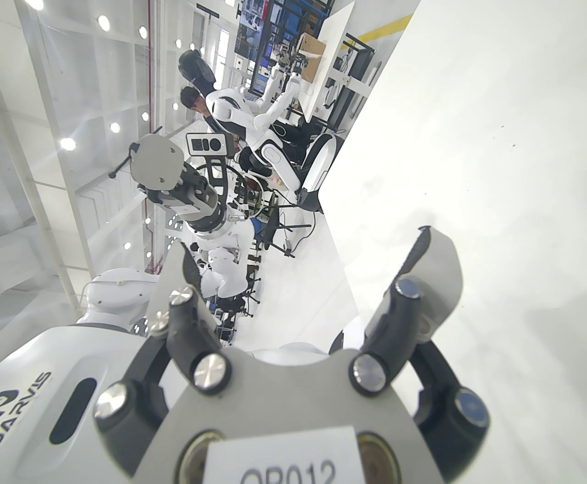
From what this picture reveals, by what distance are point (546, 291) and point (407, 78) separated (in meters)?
0.373

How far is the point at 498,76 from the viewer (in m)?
0.220

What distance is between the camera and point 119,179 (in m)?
4.003

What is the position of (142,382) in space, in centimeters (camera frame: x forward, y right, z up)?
(6.6, -5.3, -5.0)

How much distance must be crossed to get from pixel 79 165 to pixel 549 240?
527.0 centimetres

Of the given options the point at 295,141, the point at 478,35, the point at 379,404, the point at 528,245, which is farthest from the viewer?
the point at 295,141

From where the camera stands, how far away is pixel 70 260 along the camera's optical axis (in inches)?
135.71

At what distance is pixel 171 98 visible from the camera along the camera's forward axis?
186.10 inches

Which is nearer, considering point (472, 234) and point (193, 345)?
point (193, 345)

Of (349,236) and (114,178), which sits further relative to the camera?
(114,178)

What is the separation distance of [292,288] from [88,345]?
2171 mm

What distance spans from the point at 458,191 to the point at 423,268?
0.206 m

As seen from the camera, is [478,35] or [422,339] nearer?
[422,339]

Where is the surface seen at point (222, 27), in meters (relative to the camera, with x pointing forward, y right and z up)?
(4.353, -1.829, 4.243)

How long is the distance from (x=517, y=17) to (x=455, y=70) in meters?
0.066

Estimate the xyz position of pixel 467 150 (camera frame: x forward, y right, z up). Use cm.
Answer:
(23.6, 18.5, 8.8)

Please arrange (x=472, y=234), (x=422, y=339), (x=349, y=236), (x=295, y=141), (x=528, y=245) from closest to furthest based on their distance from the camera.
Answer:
(x=422, y=339)
(x=528, y=245)
(x=472, y=234)
(x=349, y=236)
(x=295, y=141)

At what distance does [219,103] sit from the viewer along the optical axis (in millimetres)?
1244

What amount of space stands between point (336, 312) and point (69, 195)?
4278 millimetres

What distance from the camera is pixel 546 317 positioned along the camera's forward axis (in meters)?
0.150

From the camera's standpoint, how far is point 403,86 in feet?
1.205

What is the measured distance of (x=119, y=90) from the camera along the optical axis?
146.34 inches

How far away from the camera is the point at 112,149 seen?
12.835ft
